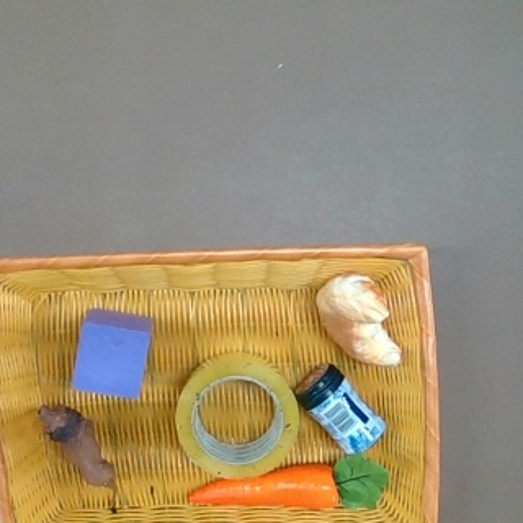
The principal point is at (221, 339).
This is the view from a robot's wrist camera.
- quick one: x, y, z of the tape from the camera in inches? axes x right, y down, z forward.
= (0.3, 4.4, 23.0)
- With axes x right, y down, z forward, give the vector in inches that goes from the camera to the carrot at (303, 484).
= (3.0, 5.4, 23.4)
